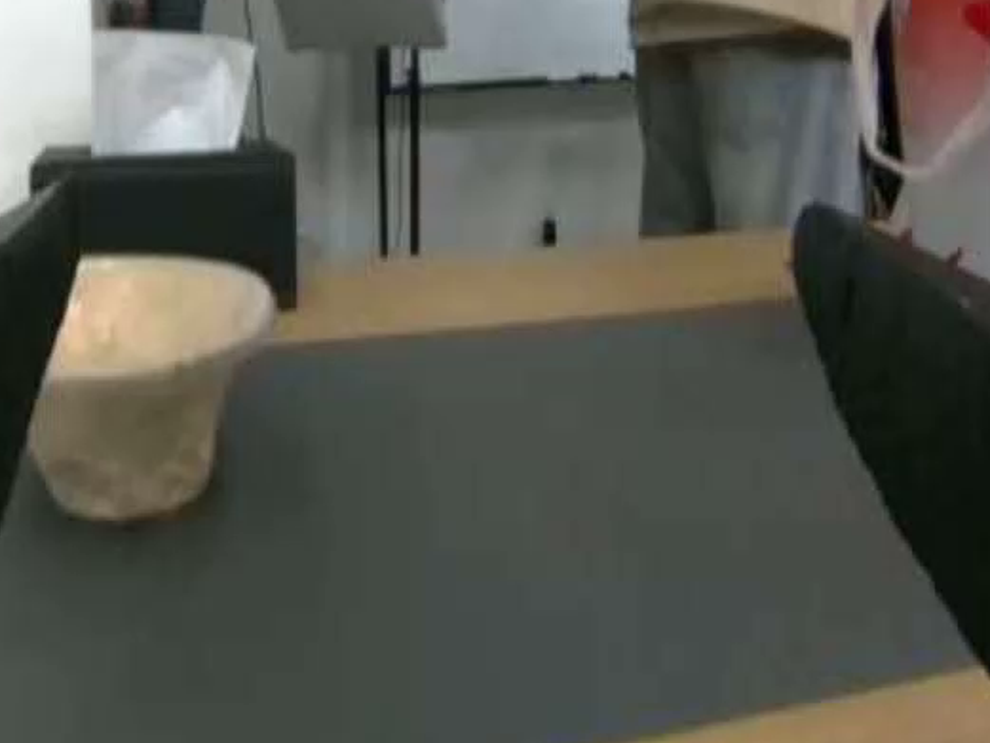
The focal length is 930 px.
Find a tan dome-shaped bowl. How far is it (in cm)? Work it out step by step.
Location: (158, 333)
Opposite edges: (106, 520), (187, 259)
Apparent span = sqrt((187 - 106)^2 + (520 - 259)^2) = 273 px
Physical span ≈ 14.0 cm
Distance from the camera = focal length * physical span / apparent span = 930 * 14.0 / 273 = 47.7 cm
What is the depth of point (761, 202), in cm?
124.5
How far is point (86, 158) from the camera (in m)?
0.725
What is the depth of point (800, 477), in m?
0.454
